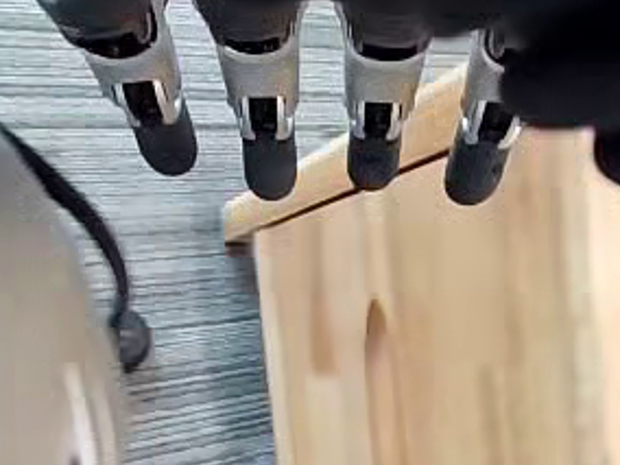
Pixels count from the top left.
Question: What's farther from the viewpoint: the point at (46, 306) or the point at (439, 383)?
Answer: The point at (439, 383).

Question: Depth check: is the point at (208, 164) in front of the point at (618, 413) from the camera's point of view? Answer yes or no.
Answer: No.

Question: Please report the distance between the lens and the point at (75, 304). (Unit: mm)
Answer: 161 mm.

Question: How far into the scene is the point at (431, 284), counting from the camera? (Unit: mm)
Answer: 347 mm.

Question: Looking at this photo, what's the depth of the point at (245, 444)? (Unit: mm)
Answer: 613 mm.

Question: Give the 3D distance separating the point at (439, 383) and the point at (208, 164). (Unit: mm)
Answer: 349 mm.

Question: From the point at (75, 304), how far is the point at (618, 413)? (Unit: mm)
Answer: 196 mm.

